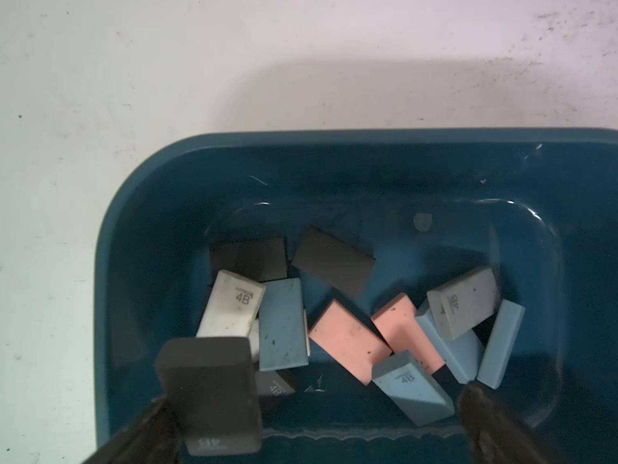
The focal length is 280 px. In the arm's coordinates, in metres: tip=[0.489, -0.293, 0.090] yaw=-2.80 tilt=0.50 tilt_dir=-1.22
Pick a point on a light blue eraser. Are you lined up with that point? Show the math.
Light blue eraser: at (282, 324)
Spot straight below the gripper: (327, 338)
Error right in the picture ≈ -0.024 m
Error up in the picture ≈ 0.011 m
Picture right, in the arm's axes = (cos(yaw), sin(yaw)) = (cos(-2.80), sin(-2.80)) = (-0.942, -0.335)
Picture up, in the arm's axes = (-sin(yaw), cos(yaw)) = (0.335, -0.942)
Move = error right · picture right + error up · picture up = -0.024 · (-0.942, -0.335) + 0.011 · (0.335, -0.942) = (0.026, -0.002) m
Target = tip + move = (0.489, -0.293) + (0.026, -0.002) = (0.515, -0.295) m
Distance to move = √(0.026² + (-0.002)²) = 0.026 m
Lined up (within 0.02 m)? 0.026 ≥ 0.02, so no
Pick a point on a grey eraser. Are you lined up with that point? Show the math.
Grey eraser: at (462, 301)
Spot straight below the gripper: (327, 338)
Error right in the picture ≈ 0.073 m
Error up in the picture ≈ 0.022 m
Picture right, in the arm's axes = (cos(yaw), sin(yaw)) = (cos(-2.80), sin(-2.80)) = (-0.942, -0.335)
Picture up, in the arm's axes = (-sin(yaw), cos(yaw)) = (0.335, -0.942)
Move = error right · picture right + error up · picture up = 0.073 · (-0.942, -0.335) + 0.022 · (0.335, -0.942) = (-0.061, -0.045) m
Target = tip + move = (0.489, -0.293) + (-0.061, -0.045) = (0.428, -0.338) m
Distance to move = √((-0.061)² + (-0.045)²) = 0.076 m
Lined up (within 0.02 m)? 0.076 ≥ 0.02, so no
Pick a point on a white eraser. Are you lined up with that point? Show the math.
White eraser: at (231, 305)
Spot straight below the gripper: (327, 338)
Error right in the picture ≈ -0.050 m
Error up in the picture ≈ 0.022 m
Picture right, in the arm's axes = (cos(yaw), sin(yaw)) = (cos(-2.80), sin(-2.80)) = (-0.942, -0.335)
Picture up, in the arm's axes = (-sin(yaw), cos(yaw)) = (0.335, -0.942)
Move = error right · picture right + error up · picture up = -0.050 · (-0.942, -0.335) + 0.022 · (0.335, -0.942) = (0.054, -0.004) m
Target = tip + move = (0.489, -0.293) + (0.054, -0.004) = (0.543, -0.297) m
Distance to move = √(0.054² + (-0.004)²) = 0.054 m
Lined up (within 0.02 m)? 0.054 ≥ 0.02, so no
